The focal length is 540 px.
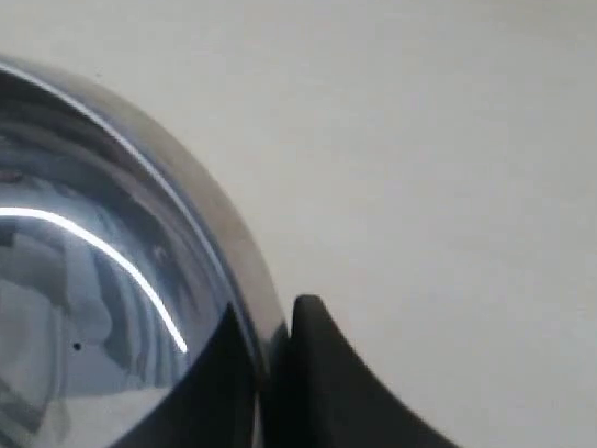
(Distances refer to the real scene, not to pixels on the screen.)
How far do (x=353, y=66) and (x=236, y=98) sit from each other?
0.175 feet

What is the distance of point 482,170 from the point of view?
216 mm

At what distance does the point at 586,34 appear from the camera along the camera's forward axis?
0.209 metres

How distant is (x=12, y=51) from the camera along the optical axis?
0.265 meters

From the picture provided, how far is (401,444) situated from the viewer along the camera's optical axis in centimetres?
6.8

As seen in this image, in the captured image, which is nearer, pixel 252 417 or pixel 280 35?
pixel 252 417

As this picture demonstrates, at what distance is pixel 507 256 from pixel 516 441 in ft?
0.227

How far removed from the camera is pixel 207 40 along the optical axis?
242mm

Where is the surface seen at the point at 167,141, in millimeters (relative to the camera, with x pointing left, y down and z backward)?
(60, -38, -242)

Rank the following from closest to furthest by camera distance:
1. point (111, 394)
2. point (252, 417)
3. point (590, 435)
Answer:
point (252, 417) → point (111, 394) → point (590, 435)

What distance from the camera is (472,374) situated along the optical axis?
21.7 centimetres

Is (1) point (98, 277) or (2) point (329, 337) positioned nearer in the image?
(2) point (329, 337)

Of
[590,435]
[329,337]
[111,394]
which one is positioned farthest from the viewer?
[590,435]

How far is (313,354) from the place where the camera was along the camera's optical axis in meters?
0.092

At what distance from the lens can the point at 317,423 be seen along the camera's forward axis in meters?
0.073

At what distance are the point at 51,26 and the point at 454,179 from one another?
0.205m

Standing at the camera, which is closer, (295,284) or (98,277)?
(98,277)

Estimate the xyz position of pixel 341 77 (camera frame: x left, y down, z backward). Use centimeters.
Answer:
(-1.9, -6.3, -22.9)

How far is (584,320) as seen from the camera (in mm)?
209

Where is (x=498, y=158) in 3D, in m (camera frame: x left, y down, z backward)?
(-0.078, -0.026, -0.215)

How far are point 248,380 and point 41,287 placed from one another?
0.083 m

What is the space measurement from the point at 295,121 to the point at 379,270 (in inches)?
2.86

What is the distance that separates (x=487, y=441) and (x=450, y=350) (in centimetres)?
3.6
